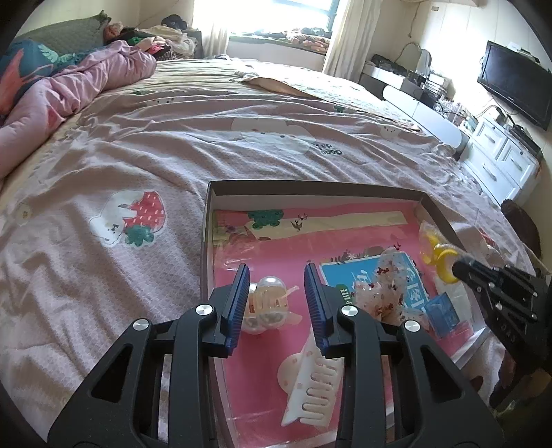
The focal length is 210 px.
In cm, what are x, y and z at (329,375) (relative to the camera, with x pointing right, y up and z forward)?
(3.1, -8.9, 9.5)

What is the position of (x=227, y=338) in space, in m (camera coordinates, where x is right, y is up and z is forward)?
(-0.017, -0.043, 0.067)

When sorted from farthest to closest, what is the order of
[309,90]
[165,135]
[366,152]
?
[309,90] > [366,152] > [165,135]

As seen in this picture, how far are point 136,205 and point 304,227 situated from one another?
7.11 inches

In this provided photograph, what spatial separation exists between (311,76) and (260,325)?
130.0cm

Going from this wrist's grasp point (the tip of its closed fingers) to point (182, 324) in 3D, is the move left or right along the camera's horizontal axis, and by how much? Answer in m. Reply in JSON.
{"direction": "left", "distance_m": 0.034}

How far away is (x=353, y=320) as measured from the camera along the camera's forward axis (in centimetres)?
6.9

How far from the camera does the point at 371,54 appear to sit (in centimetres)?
190.6

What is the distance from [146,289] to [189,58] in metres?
2.240

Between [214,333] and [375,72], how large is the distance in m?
2.788

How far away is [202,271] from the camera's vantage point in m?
0.131

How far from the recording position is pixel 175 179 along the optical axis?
0.222 meters

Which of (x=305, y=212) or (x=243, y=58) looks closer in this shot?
(x=305, y=212)

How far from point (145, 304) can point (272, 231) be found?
0.133 metres

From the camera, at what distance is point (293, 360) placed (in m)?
0.127

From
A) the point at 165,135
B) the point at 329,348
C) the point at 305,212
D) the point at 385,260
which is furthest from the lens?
the point at 165,135

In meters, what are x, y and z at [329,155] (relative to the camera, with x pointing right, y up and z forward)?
(0.092, 0.108, 0.340)

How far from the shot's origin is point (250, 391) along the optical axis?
0.108 meters

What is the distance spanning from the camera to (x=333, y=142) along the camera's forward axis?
0.374m

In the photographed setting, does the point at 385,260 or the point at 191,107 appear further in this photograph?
the point at 191,107

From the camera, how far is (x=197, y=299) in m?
0.146

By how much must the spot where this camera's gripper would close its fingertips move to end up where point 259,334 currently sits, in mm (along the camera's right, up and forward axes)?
(-12, -49, 8)

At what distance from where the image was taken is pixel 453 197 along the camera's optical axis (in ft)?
1.168

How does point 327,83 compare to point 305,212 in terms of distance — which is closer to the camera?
point 305,212

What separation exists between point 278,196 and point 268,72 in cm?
96.4

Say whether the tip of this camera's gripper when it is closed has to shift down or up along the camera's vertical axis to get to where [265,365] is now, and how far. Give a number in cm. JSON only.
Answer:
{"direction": "down", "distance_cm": 6.7}

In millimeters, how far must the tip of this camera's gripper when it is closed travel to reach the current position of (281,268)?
51
